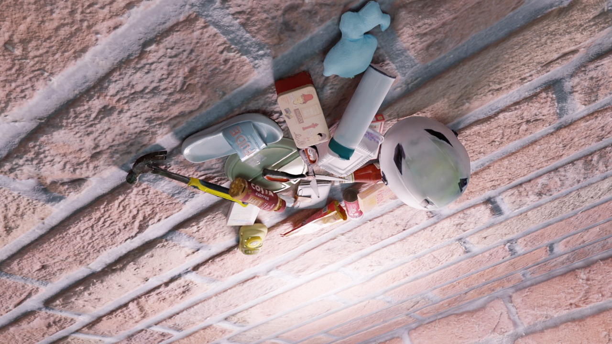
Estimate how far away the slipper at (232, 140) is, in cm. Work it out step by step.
Edge pixels: (186, 159), (275, 122)
Real span across the view ≈ 22.8 cm
Span in the image = √((275 − 186)² + (159 − 122)²) = 96 px
Focal length ≈ 440 px
Distance = focal length × real span ÷ span in the image = 440 × 22.8 ÷ 96 = 104.5 cm
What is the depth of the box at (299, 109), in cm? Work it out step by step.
Edge pixels: (289, 76), (313, 145)
Real span across the view ≈ 16.5 cm
Span in the image = √((313 − 289)² + (145 − 76)²) = 73 px
Distance = focal length × real span ÷ span in the image = 440 × 16.5 ÷ 73 = 99.5 cm
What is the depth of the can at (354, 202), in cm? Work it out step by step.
Edge pixels: (349, 188), (356, 220)
Real span across the view ≈ 10.4 cm
Span in the image = √((356 − 349)² + (220 − 188)²) = 33 px
Distance = focal length × real span ÷ span in the image = 440 × 10.4 ÷ 33 = 138.7 cm
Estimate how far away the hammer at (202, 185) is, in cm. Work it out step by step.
Edge pixels: (126, 178), (247, 203)
Real span across the view ≈ 32.2 cm
Span in the image = √((247 − 126)² + (203 − 178)²) = 124 px
Distance = focal length × real span ÷ span in the image = 440 × 32.2 ÷ 124 = 114.3 cm
